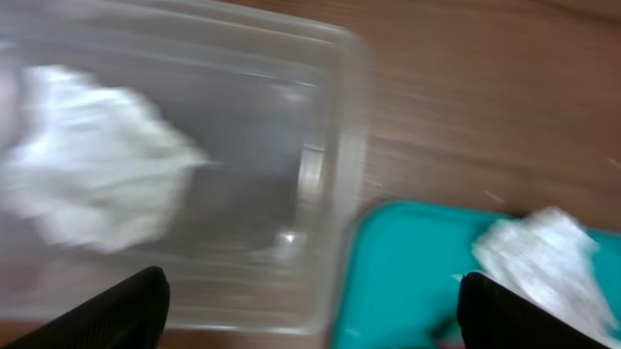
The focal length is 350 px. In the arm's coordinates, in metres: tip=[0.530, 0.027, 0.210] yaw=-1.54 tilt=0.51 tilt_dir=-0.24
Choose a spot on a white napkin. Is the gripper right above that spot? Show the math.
White napkin: pixel (95, 173)
Going straight down, the gripper lands at: (278, 209)
Error right in the image ≈ -0.140 m
Error up in the image ≈ 0.030 m
Image right, in the arm's axes = (cos(yaw), sin(yaw)) = (cos(-1.54), sin(-1.54)) = (0.031, -1.000)
Image up, in the arm's axes = (-sin(yaw), cos(yaw)) = (1.000, 0.031)
Move = error right × image right + error up × image up = -0.140 × (0.031, -1.000) + 0.030 × (1.000, 0.031) = (0.026, 0.141) m
Target = tip + move = (0.530, 0.027) + (0.026, 0.141) = (0.556, 0.168) m
Distance to move = √(0.026² + 0.141²) = 0.143 m
Lined up (within 0.02 m)? 0.143 ≥ 0.02, so no
